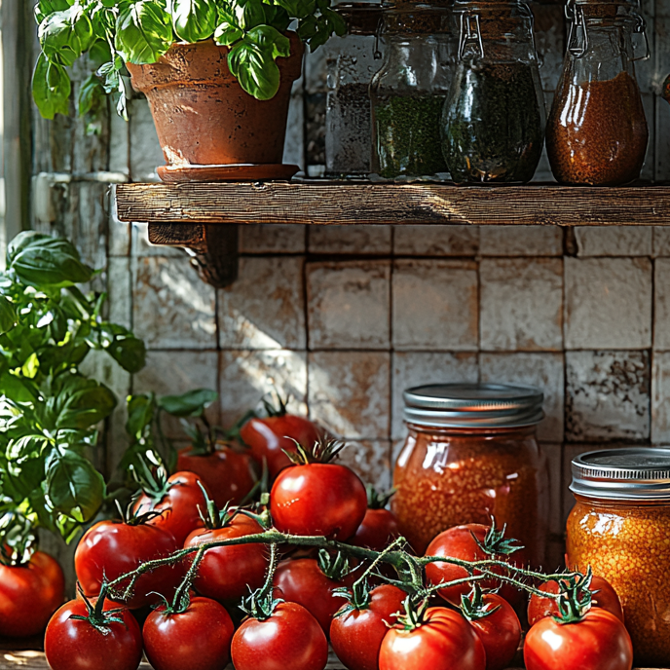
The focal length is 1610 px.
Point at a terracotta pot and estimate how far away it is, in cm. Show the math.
Pixel: (214, 106)
Edges: (134, 87), (284, 121)
Span in pixels = √((284 - 134)² + (121 - 87)²) = 154 px
Actual span ≈ 9.5 cm
Distance from the camera = focal length · actual span / span in pixels = 1610 · 9.5 / 154 = 99.3 cm
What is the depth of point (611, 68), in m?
1.00
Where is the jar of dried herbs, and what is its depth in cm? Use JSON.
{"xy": [494, 92], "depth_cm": 99.2}
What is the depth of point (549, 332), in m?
1.16
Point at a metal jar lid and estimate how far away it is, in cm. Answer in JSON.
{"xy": [644, 473], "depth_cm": 99.9}
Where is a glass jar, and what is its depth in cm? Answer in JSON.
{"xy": [652, 545], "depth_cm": 100.6}
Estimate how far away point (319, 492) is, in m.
1.02
